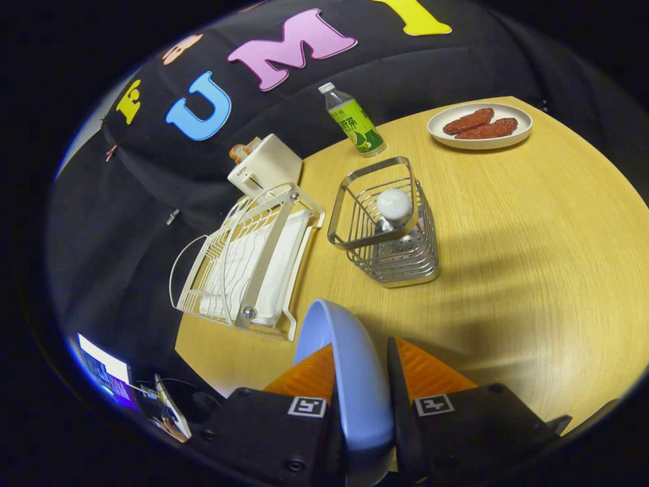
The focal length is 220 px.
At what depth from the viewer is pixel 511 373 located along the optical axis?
101 mm

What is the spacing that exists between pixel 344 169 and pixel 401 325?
0.405 meters

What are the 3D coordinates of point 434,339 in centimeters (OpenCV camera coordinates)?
(9.9, 10.5, 17.1)

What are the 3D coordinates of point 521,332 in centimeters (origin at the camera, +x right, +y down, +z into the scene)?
(16.2, 8.8, 11.6)

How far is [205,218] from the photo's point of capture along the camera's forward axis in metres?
1.081

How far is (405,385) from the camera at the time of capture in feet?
0.245

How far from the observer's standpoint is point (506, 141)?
8.21 inches

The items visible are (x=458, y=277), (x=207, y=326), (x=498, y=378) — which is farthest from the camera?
(x=207, y=326)

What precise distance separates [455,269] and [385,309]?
9.1 centimetres

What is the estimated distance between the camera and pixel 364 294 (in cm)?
25.7

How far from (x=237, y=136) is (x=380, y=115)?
1.696 ft

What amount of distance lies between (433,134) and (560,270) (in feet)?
1.019

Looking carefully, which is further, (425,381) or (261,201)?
(261,201)

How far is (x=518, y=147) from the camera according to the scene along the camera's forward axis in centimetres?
20.8

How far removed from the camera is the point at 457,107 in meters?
0.324

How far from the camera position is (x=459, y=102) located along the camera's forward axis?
1.464 ft

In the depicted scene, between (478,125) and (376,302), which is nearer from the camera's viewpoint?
(376,302)

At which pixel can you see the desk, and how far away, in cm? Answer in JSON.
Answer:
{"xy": [540, 270], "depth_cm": 12.9}
